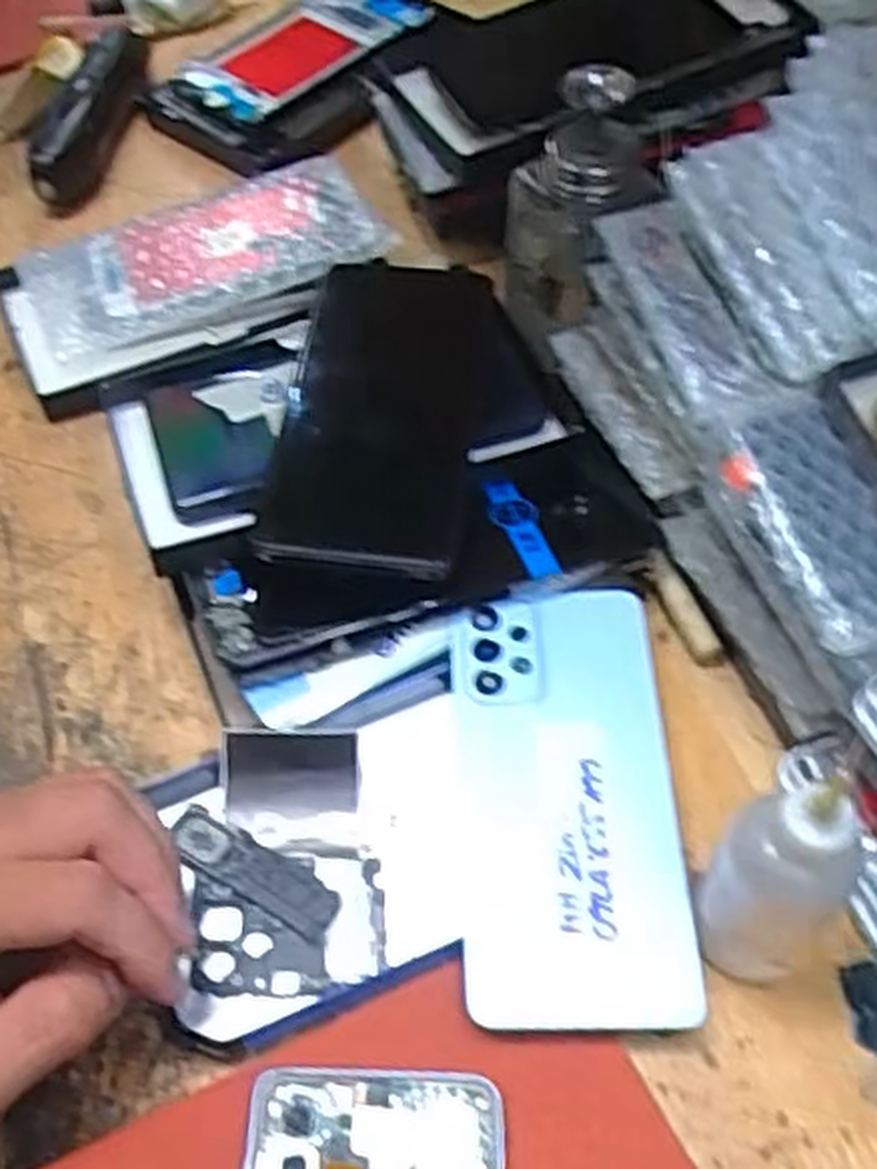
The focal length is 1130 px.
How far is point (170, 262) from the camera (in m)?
0.55
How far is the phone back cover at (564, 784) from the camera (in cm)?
38.1
